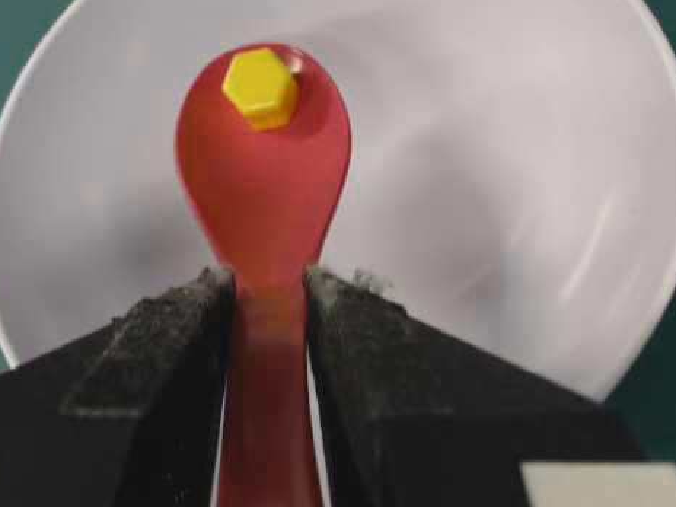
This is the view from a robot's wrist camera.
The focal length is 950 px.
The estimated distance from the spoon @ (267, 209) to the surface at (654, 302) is 7.5 cm.
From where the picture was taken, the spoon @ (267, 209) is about 18.0 cm away.
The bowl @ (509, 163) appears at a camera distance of 24.8 cm.
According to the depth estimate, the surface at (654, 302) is 18.3 cm from the camera.
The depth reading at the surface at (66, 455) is 8.1 cm.
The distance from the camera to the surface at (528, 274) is 22.9 cm.
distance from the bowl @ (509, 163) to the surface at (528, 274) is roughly 3.4 cm
